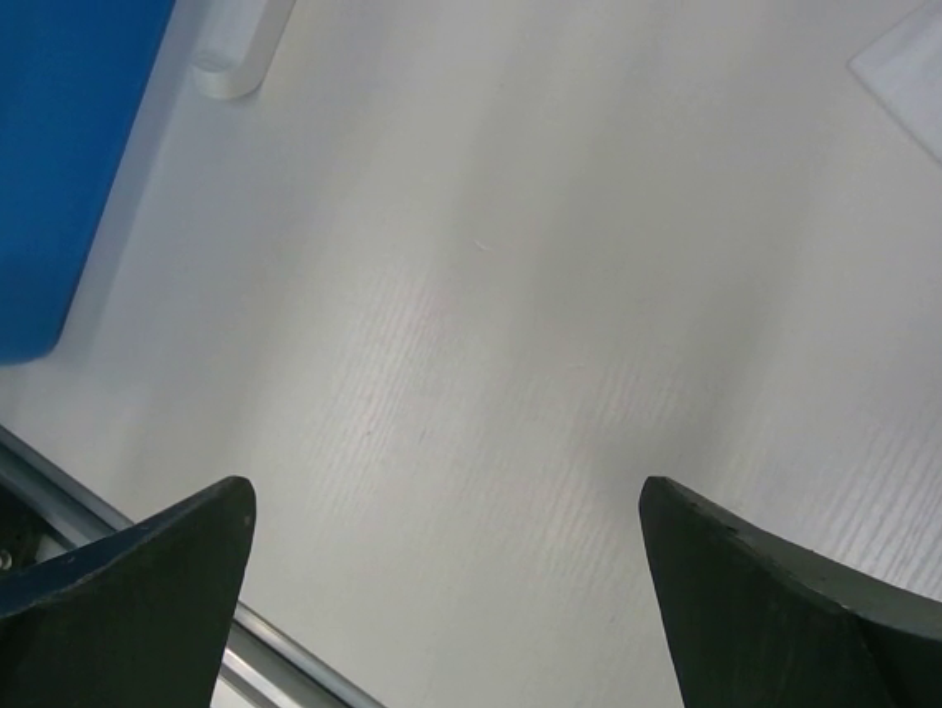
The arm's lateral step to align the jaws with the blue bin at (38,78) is 22.6 cm left.
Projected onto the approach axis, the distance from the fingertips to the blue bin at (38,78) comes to 28.0 cm.
